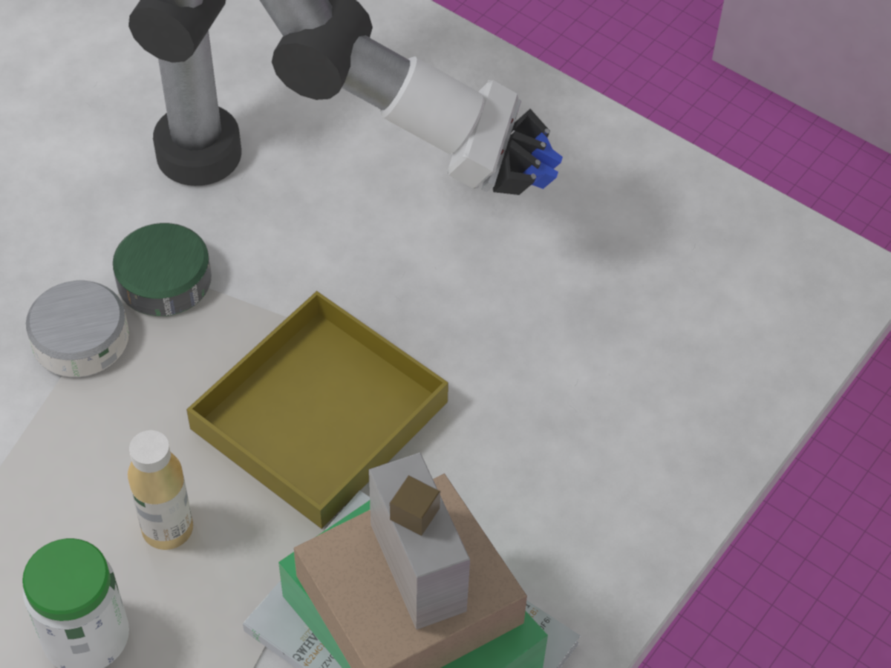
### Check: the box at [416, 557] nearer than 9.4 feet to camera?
Yep

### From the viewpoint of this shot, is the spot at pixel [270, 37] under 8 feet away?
Yep

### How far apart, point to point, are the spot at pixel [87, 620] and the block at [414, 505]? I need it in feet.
0.9 feet

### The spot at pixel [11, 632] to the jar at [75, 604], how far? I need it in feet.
0.4 feet

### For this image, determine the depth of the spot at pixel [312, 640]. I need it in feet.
4.4 feet

